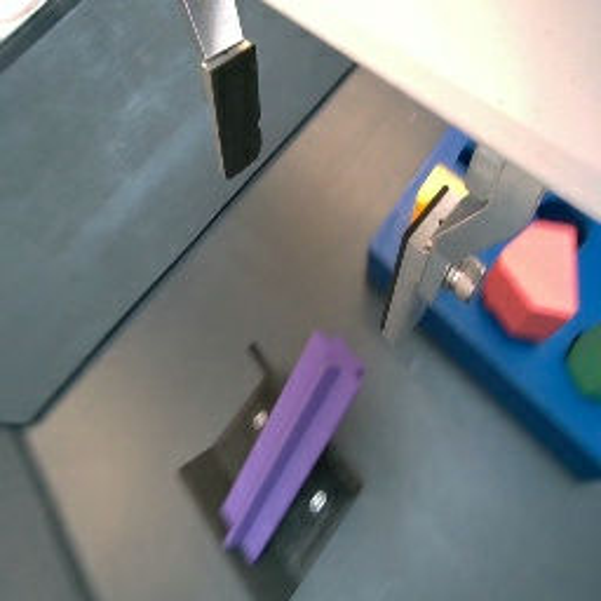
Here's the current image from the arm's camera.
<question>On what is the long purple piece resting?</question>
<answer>A dark, angled bracket</answer>
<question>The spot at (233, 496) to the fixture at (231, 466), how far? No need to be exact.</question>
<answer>Roughly 4 centimeters</answer>
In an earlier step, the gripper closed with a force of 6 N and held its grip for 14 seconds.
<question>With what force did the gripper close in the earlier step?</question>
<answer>6 N</answer>
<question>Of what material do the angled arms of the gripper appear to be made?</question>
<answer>Metal</answer>
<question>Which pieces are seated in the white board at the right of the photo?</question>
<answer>The board is blue; it holds red, green and yellow pieces.</answer>
